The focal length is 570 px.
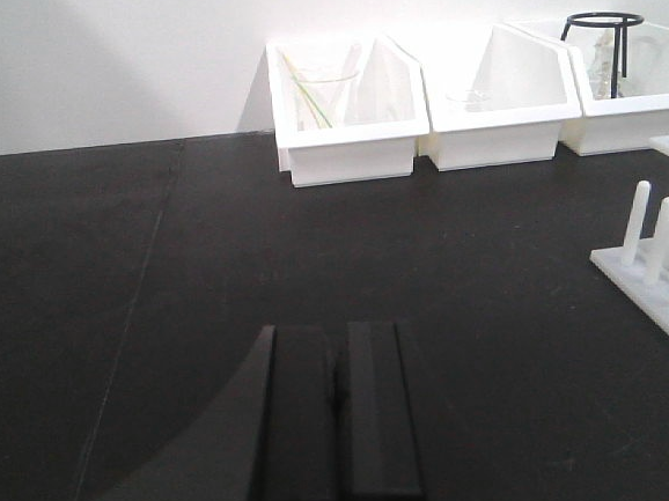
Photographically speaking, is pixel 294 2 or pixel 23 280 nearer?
pixel 23 280

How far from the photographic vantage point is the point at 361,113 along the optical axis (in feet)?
2.500

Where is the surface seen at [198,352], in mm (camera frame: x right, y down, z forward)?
(-92, 69, 392)

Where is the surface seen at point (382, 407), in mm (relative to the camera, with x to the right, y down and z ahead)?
(7, 24, 88)

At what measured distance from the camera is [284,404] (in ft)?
0.300

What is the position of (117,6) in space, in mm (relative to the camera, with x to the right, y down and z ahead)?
(-266, -300, 691)

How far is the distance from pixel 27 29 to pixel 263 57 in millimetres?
287

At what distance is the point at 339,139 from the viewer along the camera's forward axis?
1.861 feet

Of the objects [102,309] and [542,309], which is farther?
[102,309]

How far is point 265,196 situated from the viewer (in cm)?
60.0

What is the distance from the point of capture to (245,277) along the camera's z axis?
468mm

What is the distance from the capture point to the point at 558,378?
35.0cm

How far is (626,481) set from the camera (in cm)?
28.8

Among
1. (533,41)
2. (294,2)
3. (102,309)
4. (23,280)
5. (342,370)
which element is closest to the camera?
(342,370)

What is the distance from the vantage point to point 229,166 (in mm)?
678

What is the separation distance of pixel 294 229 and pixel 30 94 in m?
0.442

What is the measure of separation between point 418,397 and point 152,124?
751 millimetres

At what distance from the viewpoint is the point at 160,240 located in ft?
1.745

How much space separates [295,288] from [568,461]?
0.226m

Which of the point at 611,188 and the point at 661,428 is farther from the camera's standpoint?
the point at 611,188

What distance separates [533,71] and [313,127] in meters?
0.261

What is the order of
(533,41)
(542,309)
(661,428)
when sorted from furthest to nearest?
(533,41), (542,309), (661,428)

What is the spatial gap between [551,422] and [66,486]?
10.28 inches
